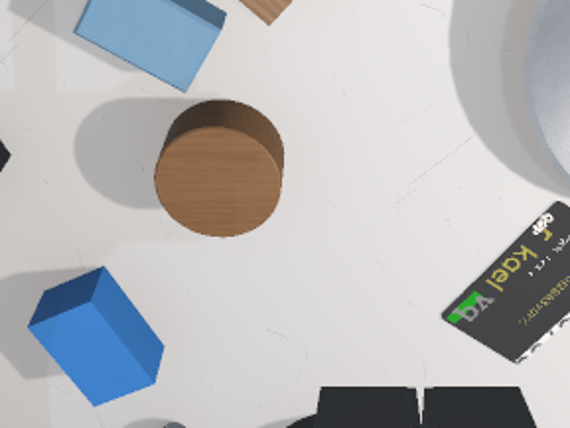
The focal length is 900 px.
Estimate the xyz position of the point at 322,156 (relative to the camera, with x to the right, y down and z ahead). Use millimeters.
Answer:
(17, -26, 405)

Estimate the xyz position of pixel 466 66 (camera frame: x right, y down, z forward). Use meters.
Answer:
(0.077, -0.063, 0.379)

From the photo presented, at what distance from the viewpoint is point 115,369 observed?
0.440 meters

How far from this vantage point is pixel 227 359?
47.2cm

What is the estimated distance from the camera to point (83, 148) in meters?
0.410

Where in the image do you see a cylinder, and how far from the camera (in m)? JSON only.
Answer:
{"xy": [219, 168], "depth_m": 0.378}

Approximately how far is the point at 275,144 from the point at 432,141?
2.81 inches

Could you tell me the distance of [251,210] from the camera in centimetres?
38.8

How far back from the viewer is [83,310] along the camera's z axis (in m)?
0.422

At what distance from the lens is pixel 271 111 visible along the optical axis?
39.5 cm

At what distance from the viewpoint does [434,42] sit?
0.374 metres

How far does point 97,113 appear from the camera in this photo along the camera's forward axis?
1.312ft

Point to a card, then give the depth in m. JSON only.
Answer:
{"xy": [539, 283], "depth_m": 0.435}
